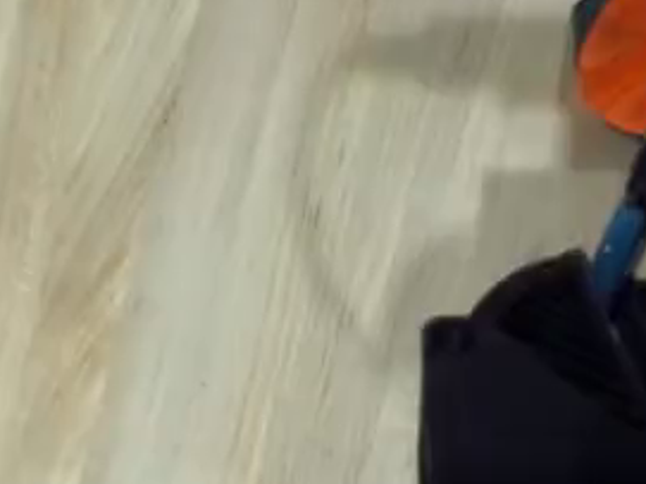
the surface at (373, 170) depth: 39.9 cm
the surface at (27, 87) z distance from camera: 44.5 cm
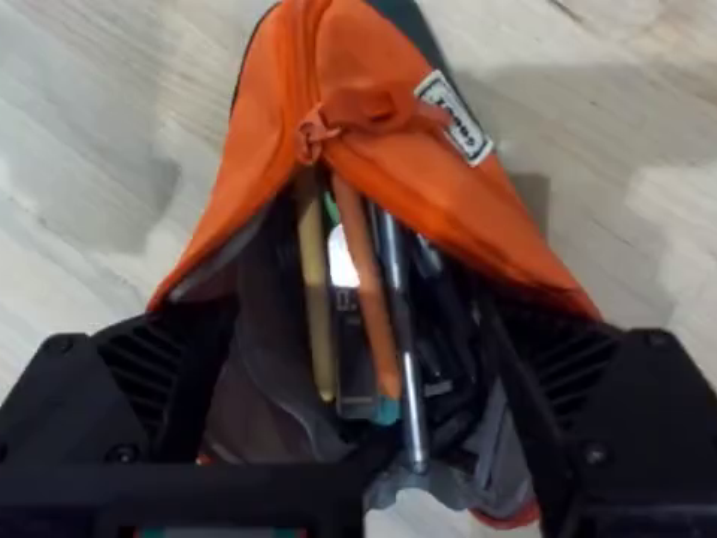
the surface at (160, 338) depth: 15.3 cm
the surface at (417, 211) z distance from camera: 17.8 cm
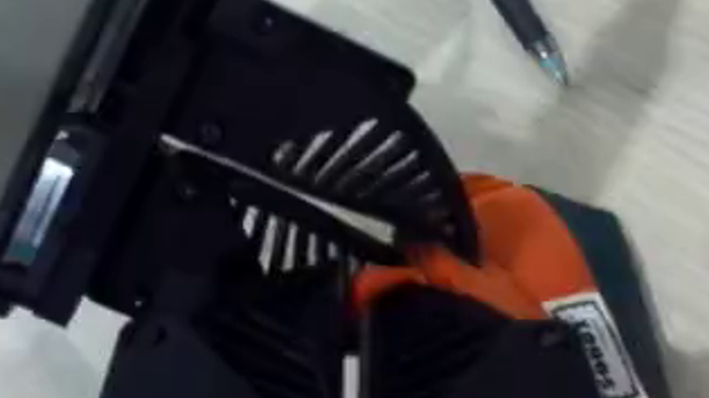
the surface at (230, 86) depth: 19.6 cm
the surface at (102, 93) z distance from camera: 17.9 cm
